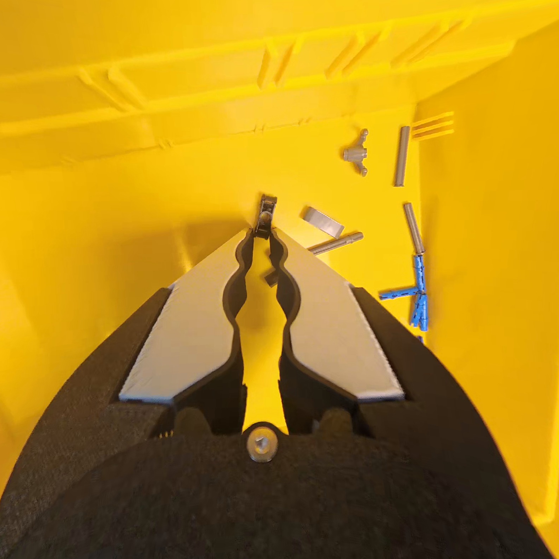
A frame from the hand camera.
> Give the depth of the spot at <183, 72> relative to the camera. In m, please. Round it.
0.07 meters.
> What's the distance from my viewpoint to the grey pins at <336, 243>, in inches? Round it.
6 inches.
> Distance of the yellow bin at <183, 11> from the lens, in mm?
51 millimeters.
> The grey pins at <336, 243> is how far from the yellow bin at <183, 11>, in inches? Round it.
5 inches.
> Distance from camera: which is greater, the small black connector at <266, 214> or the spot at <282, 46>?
The small black connector at <266, 214>.
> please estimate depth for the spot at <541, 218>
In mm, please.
110 millimeters.
